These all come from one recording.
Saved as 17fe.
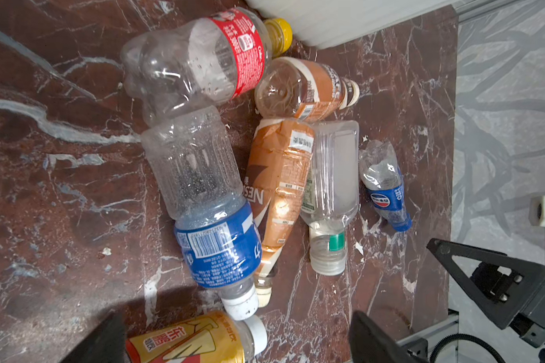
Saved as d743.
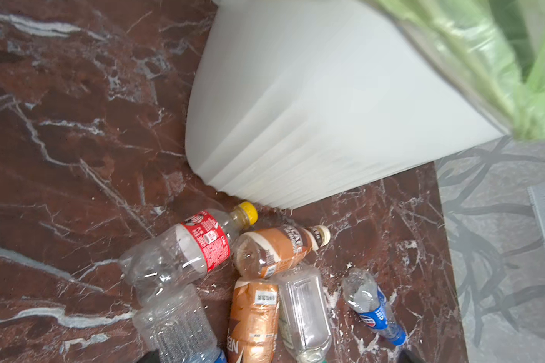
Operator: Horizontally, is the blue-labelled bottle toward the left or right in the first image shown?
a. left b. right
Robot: a
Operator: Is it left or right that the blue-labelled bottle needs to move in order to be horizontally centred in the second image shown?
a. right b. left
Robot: b
